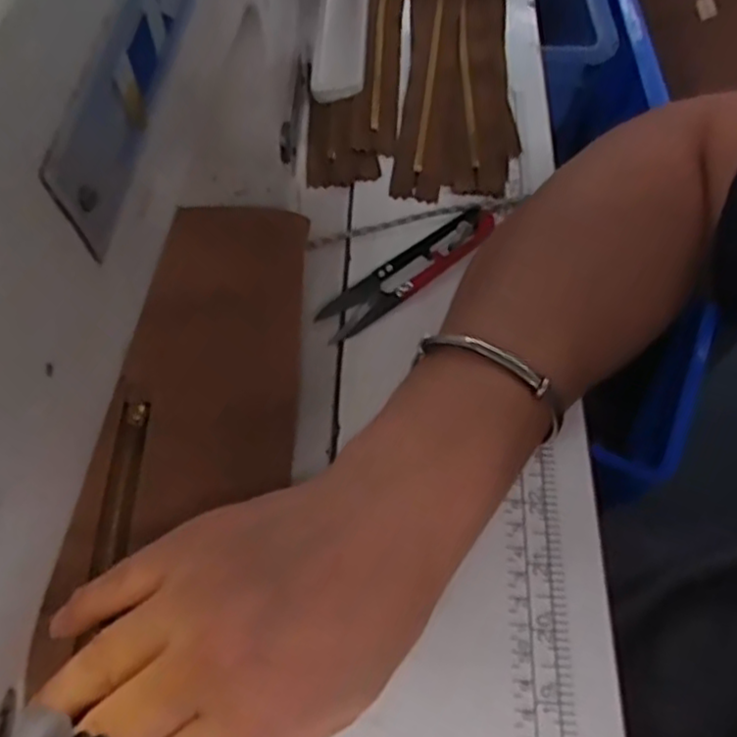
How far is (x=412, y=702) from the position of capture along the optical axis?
26.3cm

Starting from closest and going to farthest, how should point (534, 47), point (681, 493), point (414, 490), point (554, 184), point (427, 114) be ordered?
point (414, 490) < point (554, 184) < point (427, 114) < point (534, 47) < point (681, 493)

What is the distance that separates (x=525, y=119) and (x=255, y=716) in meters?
0.338

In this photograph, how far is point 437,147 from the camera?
38.8 cm

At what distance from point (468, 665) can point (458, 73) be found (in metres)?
0.322

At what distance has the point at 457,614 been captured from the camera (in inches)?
10.96

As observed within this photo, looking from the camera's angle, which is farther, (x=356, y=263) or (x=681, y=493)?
(x=681, y=493)

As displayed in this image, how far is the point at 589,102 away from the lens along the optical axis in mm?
582

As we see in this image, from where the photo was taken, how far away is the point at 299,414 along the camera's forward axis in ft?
1.016

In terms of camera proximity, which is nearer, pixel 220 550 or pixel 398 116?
pixel 220 550

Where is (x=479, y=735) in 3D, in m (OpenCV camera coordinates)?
(0.040, 0.133, 0.257)

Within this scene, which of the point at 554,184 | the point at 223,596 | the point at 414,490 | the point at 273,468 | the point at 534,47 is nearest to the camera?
the point at 223,596

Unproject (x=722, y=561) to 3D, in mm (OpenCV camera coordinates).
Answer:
(218, 119, 437)

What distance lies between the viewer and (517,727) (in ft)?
0.844

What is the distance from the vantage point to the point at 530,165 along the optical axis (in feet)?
1.289

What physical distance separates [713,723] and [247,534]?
0.325 meters

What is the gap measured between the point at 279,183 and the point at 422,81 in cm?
13.9

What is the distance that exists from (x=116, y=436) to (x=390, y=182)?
195 millimetres

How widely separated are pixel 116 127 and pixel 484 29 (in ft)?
1.175

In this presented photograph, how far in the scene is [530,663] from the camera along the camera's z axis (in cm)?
26.9

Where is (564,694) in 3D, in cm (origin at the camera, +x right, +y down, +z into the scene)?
(7.3, 12.1, 26.4)

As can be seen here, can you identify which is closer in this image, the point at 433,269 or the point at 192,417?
the point at 192,417

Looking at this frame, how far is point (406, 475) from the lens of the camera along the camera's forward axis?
242 millimetres
